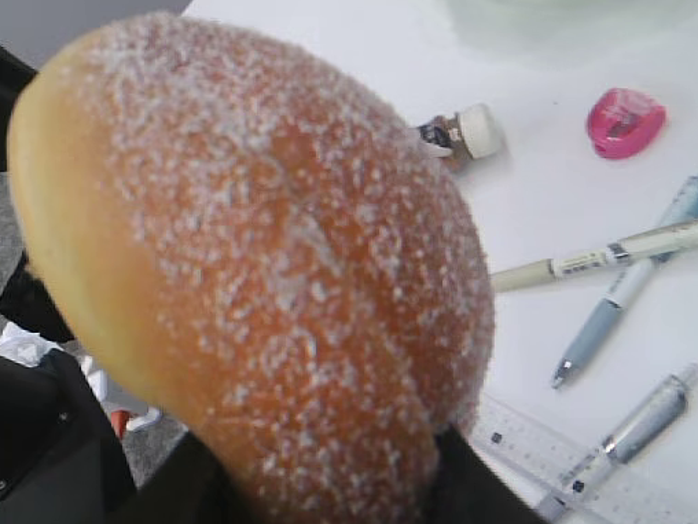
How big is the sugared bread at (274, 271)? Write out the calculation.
Physical size ≈ 8.1 cm
Opposite edges: (105, 26), (426, 491)
Size in pixels = √((426 − 105)² + (491 − 26)²) = 565 px
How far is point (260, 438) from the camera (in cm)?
8.6
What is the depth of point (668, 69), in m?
0.416
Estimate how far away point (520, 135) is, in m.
0.455
